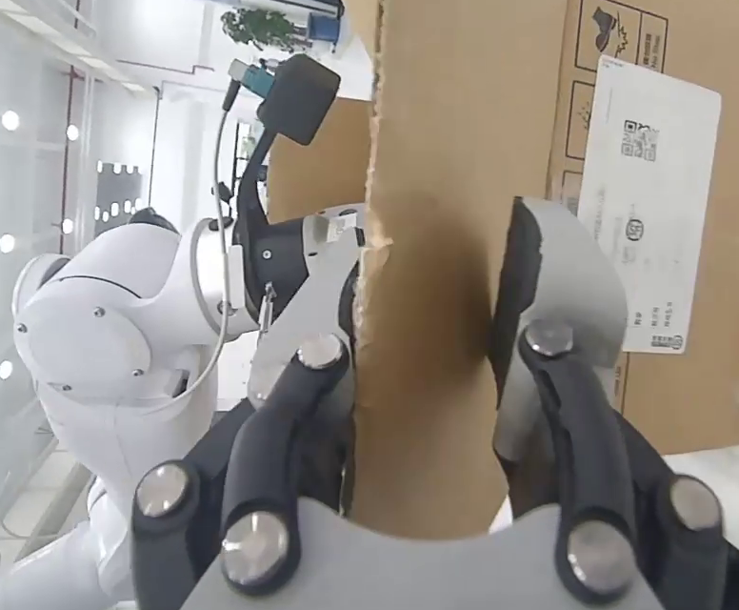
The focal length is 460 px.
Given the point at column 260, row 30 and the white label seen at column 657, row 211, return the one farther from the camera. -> The point at column 260, row 30 is more distant.
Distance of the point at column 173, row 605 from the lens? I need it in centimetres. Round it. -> About 7 cm from the camera.
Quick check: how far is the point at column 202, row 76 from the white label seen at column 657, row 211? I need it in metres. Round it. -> Just about 7.63 m.
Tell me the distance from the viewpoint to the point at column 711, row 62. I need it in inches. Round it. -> I'd say 7 in.
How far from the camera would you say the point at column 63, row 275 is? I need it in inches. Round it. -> I'd estimate 11 in.
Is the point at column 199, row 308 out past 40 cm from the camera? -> no
